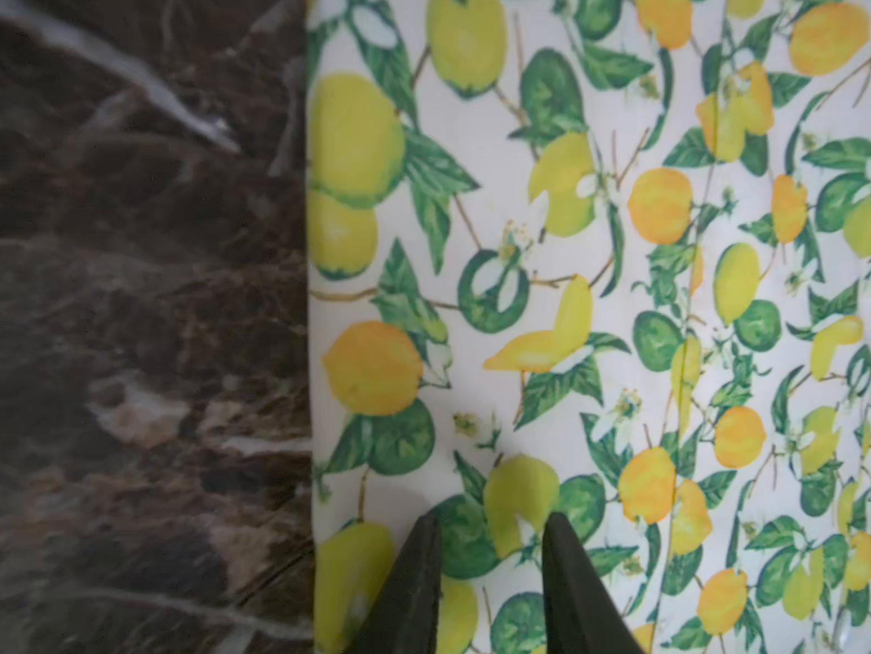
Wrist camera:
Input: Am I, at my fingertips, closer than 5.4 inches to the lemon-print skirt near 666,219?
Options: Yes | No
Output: Yes
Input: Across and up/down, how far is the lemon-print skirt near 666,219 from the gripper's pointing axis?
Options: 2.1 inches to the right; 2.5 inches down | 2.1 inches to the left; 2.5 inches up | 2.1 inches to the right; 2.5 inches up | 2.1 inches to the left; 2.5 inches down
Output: 2.1 inches to the right; 2.5 inches up
